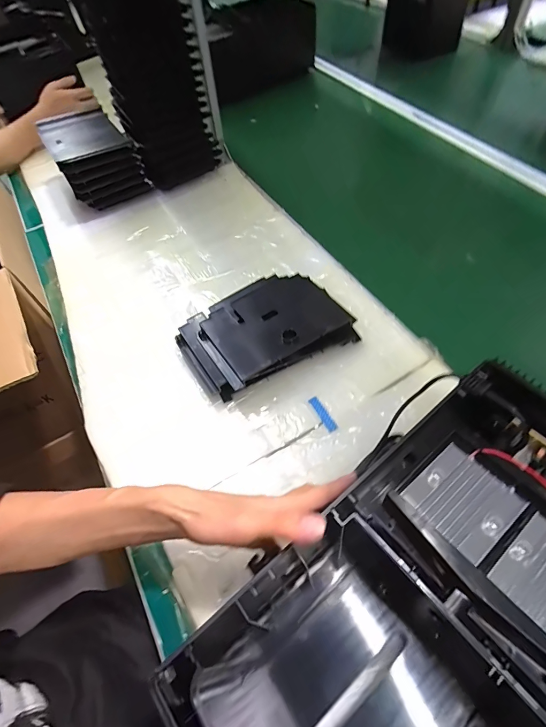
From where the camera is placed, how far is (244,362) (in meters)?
0.446

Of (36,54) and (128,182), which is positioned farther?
(36,54)

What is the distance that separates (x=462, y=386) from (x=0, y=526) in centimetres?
40.1

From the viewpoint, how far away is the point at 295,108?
93.9cm

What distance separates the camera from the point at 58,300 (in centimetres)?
62.7

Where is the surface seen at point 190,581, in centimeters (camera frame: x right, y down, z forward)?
(-8.4, 22.3, 38.3)

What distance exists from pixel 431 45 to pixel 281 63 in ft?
1.354

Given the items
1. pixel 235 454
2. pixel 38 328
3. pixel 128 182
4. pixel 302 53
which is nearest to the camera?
pixel 235 454

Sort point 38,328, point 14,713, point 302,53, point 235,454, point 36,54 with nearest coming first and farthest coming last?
point 14,713 → point 235,454 → point 38,328 → point 36,54 → point 302,53

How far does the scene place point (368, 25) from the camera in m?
1.276

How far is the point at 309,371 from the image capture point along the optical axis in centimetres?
49.1

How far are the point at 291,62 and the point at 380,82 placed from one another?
0.912 feet

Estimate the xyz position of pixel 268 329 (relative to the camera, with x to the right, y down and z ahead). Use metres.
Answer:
(-0.005, -0.044, 0.479)

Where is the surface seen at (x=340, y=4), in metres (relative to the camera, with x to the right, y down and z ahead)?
(0.225, -1.206, 1.256)

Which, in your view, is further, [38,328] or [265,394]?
[38,328]

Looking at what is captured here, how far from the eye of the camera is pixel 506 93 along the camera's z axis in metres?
0.983

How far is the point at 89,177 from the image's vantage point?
2.160 ft

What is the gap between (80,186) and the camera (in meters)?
0.672

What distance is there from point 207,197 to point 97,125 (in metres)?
0.256

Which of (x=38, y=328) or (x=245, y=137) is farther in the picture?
(x=245, y=137)

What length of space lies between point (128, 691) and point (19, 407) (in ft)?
1.786

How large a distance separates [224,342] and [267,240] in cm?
26.2

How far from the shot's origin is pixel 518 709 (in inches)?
10.95
